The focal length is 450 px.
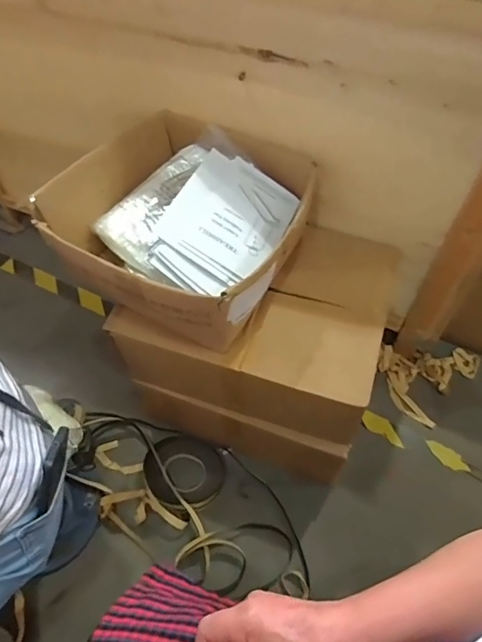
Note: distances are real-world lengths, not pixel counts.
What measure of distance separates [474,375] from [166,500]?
0.77 meters

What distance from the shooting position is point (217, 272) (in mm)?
702

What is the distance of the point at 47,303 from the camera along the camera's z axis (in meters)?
1.23

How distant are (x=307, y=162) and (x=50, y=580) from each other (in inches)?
35.35

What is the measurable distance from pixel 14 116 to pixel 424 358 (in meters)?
1.20

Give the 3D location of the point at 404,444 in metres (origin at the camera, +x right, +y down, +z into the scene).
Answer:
(0.361, 0.272, 0.989)

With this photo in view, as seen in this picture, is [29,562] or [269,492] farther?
[269,492]

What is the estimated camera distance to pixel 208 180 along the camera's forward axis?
0.75 meters

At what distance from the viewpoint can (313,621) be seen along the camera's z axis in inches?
12.15

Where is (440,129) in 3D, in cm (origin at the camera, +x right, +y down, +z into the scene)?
(30.4, -29.1, 68.0)

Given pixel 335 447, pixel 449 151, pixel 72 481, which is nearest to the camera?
pixel 449 151

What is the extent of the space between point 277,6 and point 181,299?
0.44 m

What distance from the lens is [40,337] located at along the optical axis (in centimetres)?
114.7

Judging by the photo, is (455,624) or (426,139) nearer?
(455,624)

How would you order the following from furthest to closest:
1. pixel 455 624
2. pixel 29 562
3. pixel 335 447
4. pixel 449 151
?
pixel 335 447, pixel 449 151, pixel 29 562, pixel 455 624

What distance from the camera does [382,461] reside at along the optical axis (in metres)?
0.97

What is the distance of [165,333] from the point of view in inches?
29.40

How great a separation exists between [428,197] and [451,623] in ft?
2.17

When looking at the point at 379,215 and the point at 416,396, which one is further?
the point at 416,396

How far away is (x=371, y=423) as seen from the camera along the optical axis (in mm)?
1012

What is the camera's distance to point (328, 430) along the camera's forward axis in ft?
2.62

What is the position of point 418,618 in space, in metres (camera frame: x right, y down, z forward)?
(0.121, 0.202, 0.304)

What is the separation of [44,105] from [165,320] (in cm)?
77.5
